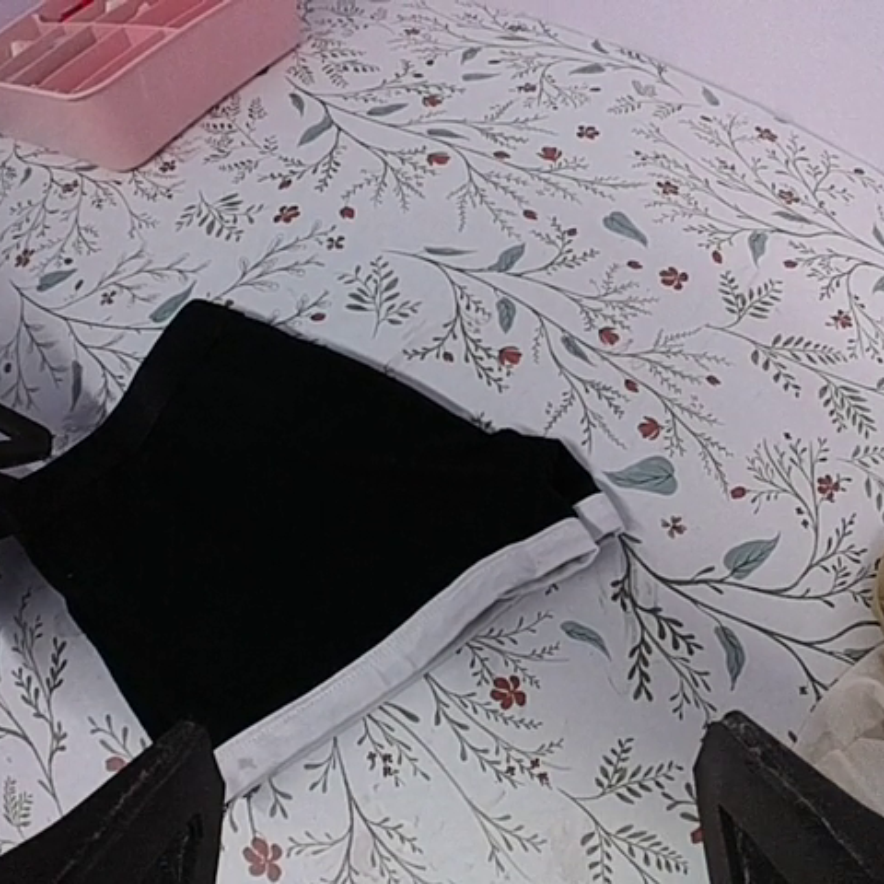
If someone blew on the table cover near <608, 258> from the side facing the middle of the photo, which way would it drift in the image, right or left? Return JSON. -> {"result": "right"}
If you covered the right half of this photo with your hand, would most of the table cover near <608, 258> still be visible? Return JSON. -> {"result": "no"}
